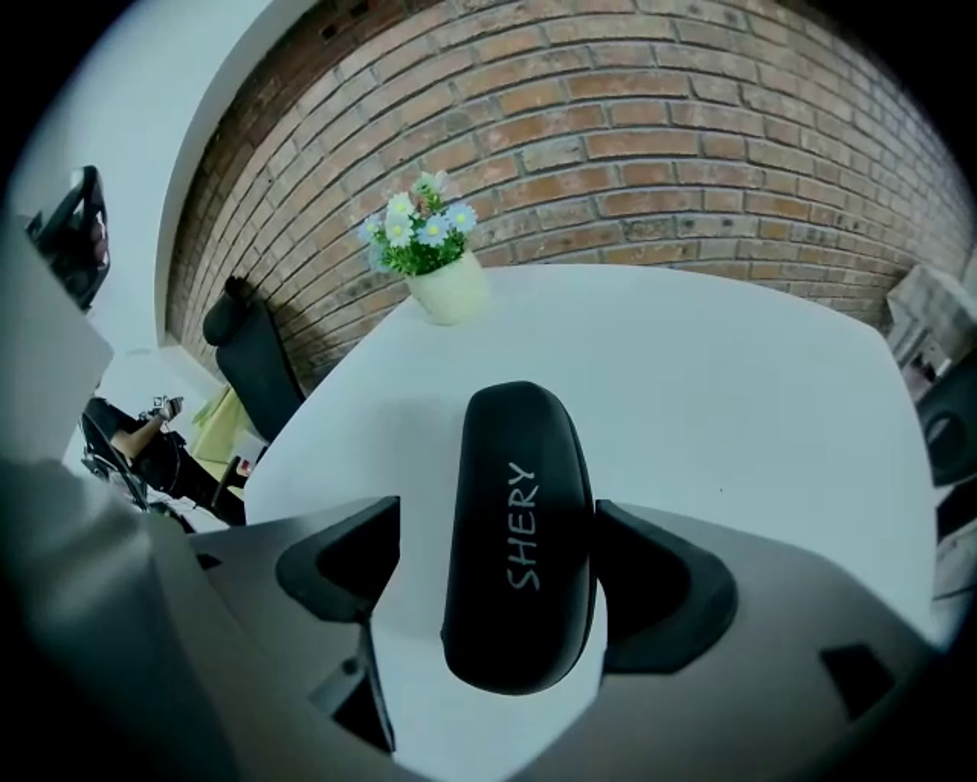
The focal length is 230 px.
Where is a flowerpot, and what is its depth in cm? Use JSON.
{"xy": [452, 294], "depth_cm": 29.1}
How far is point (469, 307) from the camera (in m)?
0.31
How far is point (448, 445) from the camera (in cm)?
20.2
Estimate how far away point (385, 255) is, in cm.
24.0
